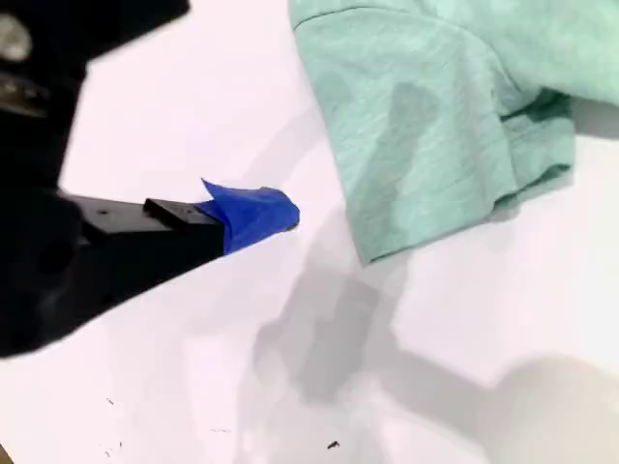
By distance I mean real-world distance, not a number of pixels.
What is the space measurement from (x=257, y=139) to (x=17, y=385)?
25.5 centimetres

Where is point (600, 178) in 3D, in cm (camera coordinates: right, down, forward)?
(6.5, -1.2, 10.4)

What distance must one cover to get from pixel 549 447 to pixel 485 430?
16mm

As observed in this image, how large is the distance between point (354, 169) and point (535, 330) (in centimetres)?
7.4

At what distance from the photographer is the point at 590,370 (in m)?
0.102

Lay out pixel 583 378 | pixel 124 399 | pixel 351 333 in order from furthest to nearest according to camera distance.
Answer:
pixel 124 399 → pixel 351 333 → pixel 583 378

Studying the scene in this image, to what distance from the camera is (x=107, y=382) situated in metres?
0.229

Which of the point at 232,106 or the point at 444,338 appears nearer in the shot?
the point at 444,338

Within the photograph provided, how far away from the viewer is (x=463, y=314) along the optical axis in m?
0.120

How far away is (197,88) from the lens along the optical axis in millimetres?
201

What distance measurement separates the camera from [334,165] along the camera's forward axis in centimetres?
15.0

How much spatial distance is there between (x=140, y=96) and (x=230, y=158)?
88 millimetres

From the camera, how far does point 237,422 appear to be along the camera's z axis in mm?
171

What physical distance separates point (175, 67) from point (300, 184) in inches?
4.36

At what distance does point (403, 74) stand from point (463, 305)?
0.262 feet

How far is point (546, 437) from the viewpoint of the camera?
4.19 inches

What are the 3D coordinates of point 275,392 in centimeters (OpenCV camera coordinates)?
(-2.1, 7.1, 16.0)

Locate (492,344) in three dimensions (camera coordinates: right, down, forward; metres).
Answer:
(0.044, 0.036, 0.115)

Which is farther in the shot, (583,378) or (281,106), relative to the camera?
(281,106)

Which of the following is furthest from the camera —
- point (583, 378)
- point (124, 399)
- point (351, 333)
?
point (124, 399)

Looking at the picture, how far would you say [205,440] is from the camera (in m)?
0.181

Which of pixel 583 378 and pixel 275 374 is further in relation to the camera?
pixel 275 374

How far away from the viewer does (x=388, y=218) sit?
0.436 feet
